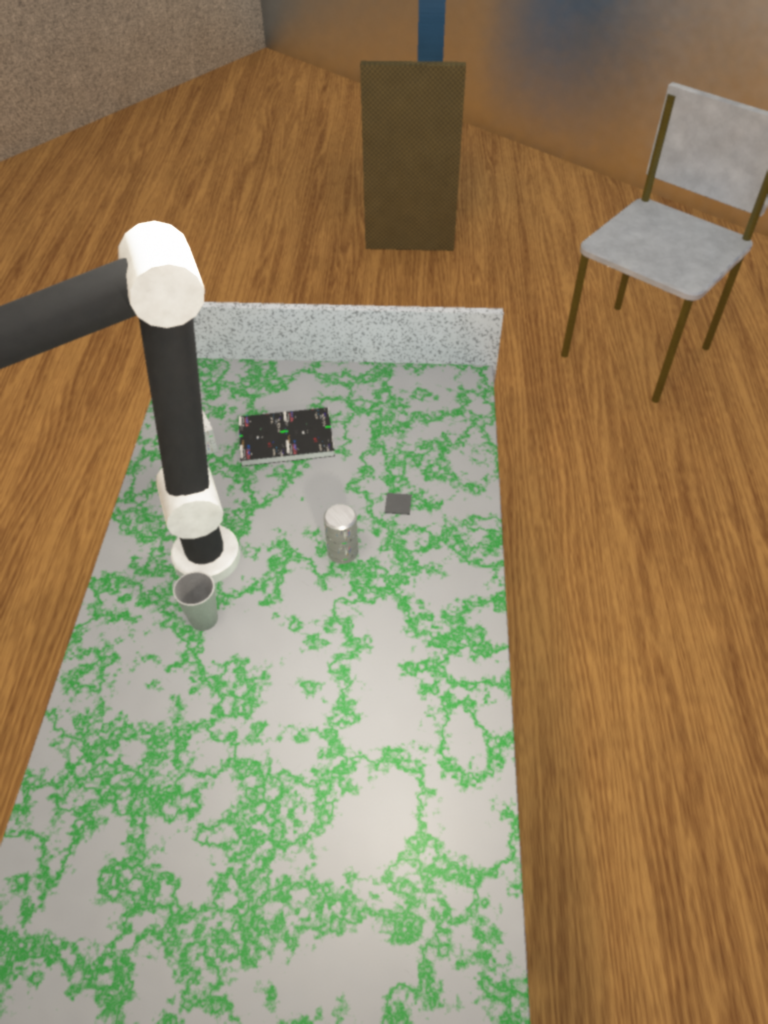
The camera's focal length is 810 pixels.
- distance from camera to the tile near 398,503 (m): 1.79
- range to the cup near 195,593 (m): 1.59
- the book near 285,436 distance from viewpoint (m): 1.90
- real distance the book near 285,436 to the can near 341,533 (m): 0.40
